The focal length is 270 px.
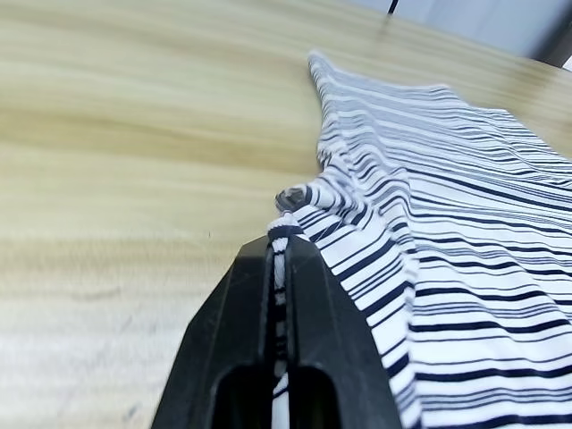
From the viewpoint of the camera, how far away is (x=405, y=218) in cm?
14.4

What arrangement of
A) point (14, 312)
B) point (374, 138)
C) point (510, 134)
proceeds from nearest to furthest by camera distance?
point (14, 312)
point (374, 138)
point (510, 134)

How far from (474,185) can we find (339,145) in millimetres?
103

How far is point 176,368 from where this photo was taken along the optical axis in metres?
0.056

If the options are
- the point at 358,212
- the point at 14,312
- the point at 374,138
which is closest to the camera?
the point at 14,312

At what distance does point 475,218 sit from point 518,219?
0.125ft

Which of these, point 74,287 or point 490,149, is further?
point 490,149

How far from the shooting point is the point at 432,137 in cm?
23.3

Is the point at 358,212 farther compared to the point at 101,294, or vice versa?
the point at 358,212

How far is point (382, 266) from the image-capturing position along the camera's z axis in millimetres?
122

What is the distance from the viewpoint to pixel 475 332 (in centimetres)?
11.4

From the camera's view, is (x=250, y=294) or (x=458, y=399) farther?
(x=458, y=399)

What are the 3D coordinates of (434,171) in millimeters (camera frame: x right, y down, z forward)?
(106, -43, 195)

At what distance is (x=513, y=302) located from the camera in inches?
5.16

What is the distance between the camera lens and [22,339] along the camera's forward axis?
0.274 feet

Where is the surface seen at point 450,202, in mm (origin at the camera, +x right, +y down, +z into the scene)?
(105, -18, 175)

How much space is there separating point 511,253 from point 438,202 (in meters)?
0.048

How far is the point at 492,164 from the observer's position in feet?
0.742

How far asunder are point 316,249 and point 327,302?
22 millimetres

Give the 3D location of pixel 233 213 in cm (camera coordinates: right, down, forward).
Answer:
(-2.7, -0.9, 13.8)

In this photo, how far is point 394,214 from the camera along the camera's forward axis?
145 millimetres

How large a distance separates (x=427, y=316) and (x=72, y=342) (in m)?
0.130
